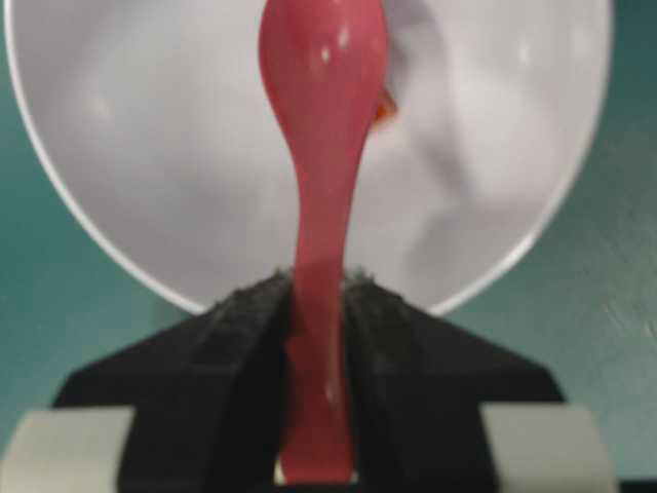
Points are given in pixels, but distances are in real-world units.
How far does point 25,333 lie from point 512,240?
0.736ft

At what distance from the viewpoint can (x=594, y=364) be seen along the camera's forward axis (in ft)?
0.774

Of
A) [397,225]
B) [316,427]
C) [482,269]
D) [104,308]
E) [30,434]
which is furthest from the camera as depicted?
[104,308]

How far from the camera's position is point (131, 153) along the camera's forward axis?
204 millimetres

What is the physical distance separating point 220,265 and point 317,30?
78 mm

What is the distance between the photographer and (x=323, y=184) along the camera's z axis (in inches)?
6.24

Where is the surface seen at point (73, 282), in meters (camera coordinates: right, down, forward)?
(-0.105, 0.011, 0.280)

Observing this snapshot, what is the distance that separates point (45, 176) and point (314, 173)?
0.150 m

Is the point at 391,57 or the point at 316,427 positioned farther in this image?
the point at 391,57

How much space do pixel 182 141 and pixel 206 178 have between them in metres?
0.014

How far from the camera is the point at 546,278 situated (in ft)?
0.750

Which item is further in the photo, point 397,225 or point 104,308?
point 104,308

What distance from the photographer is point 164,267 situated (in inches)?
7.74

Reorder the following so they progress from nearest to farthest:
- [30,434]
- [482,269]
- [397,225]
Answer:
[30,434]
[482,269]
[397,225]

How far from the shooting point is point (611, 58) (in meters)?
0.198

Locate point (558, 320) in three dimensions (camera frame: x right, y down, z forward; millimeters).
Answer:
(82, 23, 233)

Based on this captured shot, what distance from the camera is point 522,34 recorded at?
18.6 centimetres

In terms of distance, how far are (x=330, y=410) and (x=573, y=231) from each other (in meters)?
0.121

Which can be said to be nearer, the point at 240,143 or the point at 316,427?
the point at 316,427

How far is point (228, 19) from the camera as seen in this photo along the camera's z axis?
0.214 meters

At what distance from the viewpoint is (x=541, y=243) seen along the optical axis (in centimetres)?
22.4

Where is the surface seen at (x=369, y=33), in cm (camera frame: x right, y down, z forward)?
(1.1, -5.4, 16.3)

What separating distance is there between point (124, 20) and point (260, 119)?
0.051m
